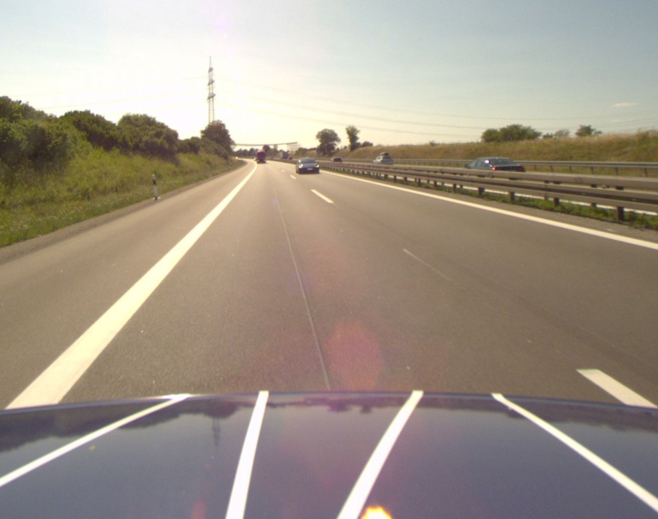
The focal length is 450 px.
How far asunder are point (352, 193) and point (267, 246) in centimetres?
1163

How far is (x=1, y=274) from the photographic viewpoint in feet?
22.1

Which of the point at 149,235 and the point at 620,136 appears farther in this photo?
the point at 620,136

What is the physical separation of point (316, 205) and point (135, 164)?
20.4 m

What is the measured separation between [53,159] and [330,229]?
1572 centimetres

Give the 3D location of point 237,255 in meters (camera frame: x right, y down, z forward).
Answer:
(-1.63, -0.07, 7.88)

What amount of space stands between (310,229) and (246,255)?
3.00 metres

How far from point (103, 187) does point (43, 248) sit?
11.8 meters

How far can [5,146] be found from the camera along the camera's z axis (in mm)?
14219

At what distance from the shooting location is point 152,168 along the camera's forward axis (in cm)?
3233

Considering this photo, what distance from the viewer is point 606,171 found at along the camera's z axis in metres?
32.6

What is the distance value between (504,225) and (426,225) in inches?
65.4

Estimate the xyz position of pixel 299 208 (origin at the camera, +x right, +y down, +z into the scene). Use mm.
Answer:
(-1061, -1680, 14938)

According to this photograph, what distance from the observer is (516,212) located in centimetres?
1299

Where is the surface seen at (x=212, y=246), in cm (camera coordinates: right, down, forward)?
(-226, -23, 856)

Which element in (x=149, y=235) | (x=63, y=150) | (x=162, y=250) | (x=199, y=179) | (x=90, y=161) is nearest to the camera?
(x=162, y=250)

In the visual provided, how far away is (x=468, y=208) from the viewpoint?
1388cm

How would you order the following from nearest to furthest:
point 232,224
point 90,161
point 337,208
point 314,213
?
point 232,224
point 314,213
point 337,208
point 90,161

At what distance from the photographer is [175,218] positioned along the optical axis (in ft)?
42.3

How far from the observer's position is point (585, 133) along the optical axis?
43.3 m

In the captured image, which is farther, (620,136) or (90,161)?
(620,136)

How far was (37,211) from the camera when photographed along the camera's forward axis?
13663mm
